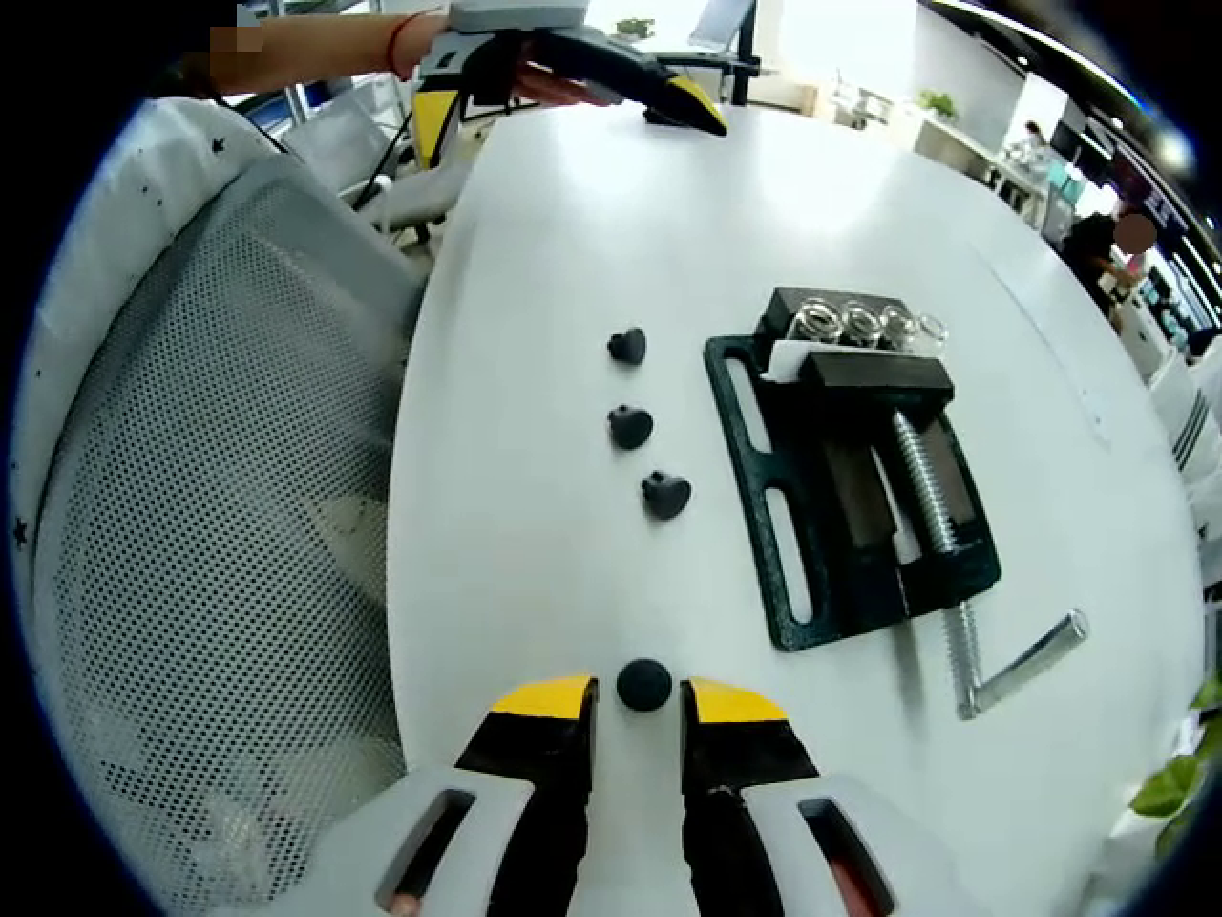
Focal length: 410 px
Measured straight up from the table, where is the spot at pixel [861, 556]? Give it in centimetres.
2.4 centimetres
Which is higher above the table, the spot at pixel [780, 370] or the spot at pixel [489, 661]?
the spot at pixel [780, 370]
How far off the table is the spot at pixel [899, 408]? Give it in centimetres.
3.5 centimetres
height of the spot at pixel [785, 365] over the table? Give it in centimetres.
3.6 centimetres
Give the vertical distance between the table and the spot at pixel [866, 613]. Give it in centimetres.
2.1 centimetres
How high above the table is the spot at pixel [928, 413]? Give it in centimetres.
3.2 centimetres
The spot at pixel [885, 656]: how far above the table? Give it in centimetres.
0.0 centimetres
